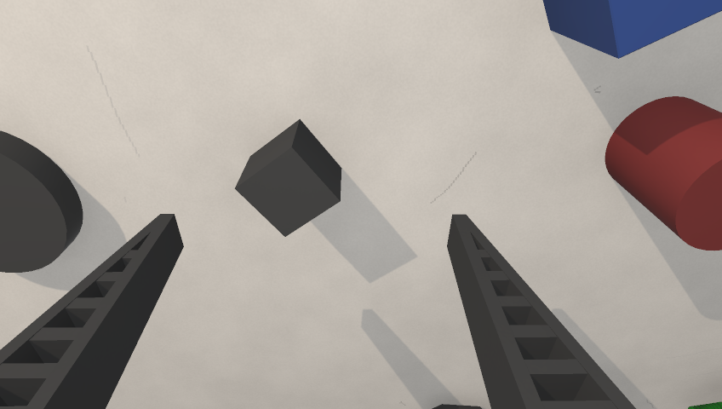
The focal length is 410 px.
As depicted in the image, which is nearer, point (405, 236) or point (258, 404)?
point (405, 236)

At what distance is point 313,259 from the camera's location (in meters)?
0.177

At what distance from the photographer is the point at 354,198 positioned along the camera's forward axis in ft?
0.530

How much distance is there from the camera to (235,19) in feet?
0.415

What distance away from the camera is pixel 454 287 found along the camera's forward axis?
0.615 ft

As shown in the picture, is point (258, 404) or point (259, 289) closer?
point (259, 289)

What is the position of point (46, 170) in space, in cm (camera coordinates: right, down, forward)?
(-11.1, -1.2, 14.6)

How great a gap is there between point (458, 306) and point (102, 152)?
0.526 ft

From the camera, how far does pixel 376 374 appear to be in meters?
0.219

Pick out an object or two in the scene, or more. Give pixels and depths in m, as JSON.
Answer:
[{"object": "cylinder", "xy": [673, 166], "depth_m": 0.122}, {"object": "cube", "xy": [291, 179], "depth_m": 0.129}]

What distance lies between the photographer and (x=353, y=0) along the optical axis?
0.125 meters

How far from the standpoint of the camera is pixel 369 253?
17.6 cm

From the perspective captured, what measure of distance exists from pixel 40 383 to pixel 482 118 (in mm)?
137

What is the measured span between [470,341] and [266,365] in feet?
0.345

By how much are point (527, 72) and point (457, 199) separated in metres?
0.052

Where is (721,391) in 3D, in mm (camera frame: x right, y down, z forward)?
(204, 106, 234)

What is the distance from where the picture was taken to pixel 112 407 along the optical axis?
23.0 centimetres

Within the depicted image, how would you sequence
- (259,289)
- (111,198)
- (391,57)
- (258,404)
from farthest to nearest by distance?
1. (258,404)
2. (259,289)
3. (111,198)
4. (391,57)
